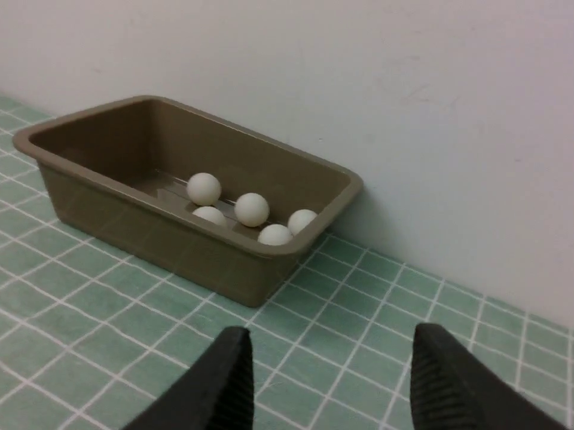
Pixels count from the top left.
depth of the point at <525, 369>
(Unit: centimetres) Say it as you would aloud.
fifty centimetres

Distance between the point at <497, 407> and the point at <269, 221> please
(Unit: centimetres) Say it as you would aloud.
fifty-nine centimetres

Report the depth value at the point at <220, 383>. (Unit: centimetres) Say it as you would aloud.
nine centimetres

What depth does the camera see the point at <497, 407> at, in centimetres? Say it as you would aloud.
eight centimetres

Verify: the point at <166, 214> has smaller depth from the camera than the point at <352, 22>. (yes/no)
yes

